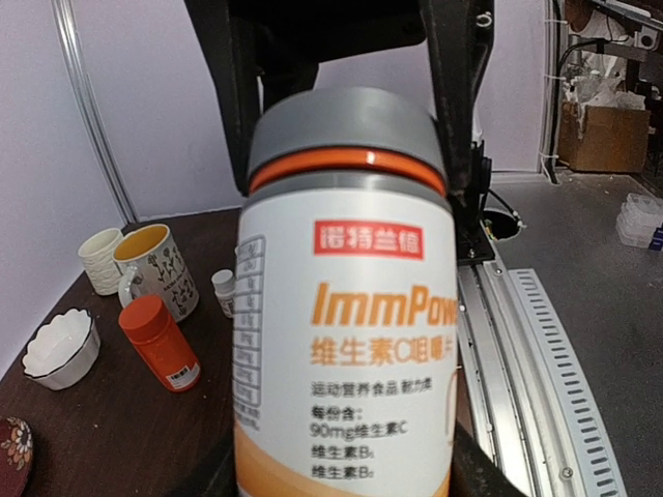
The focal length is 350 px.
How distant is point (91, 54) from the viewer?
0.57 m

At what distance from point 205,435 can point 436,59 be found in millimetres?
359

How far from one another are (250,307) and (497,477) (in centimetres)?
6.6

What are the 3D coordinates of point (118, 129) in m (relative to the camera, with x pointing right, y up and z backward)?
(-0.538, 0.313, -0.687)

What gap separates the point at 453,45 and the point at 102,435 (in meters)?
0.46

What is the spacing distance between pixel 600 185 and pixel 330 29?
741 millimetres

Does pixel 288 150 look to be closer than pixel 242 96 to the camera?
Yes

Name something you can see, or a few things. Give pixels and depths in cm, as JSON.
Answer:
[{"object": "ribbed cream cup", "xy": [102, 260], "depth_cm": 48.7}, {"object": "scalloped white dish", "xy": [61, 351], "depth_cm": 40.0}, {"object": "orange bottle", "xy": [159, 343], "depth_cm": 30.7}, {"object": "patterned mug", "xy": [159, 273], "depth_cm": 39.4}]

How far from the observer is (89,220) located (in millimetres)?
670

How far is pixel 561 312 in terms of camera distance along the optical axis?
360 mm

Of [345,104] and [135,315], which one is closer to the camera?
[345,104]

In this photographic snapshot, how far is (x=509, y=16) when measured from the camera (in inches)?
19.56

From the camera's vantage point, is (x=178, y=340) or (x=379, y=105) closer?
(x=379, y=105)

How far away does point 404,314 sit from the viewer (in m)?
0.06

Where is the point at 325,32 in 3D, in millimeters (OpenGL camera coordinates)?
(-6, 89, -118)

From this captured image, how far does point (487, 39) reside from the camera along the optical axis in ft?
0.32

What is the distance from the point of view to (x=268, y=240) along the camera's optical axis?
65 millimetres

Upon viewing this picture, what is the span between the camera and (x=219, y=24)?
0.08 meters
